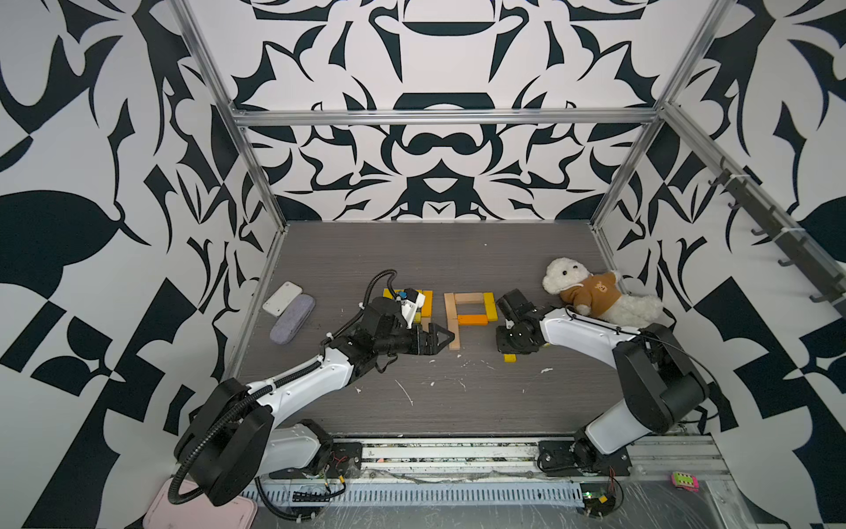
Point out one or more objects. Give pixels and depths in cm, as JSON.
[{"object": "white small device", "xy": [278, 303], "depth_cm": 98.6}, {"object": "purple grey pouch", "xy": [287, 325], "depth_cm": 93.4}, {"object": "aluminium front rail", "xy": [703, 456], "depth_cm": 78.1}, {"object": "pink green small gadget", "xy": [685, 480], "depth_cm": 70.8}]
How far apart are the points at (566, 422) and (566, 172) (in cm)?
76.5
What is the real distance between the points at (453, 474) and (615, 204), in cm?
100.5
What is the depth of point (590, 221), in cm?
128.0
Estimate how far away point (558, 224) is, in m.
1.257
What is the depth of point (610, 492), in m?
0.721
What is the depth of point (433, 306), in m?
1.005
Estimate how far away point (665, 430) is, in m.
0.451
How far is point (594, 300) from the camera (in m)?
0.938
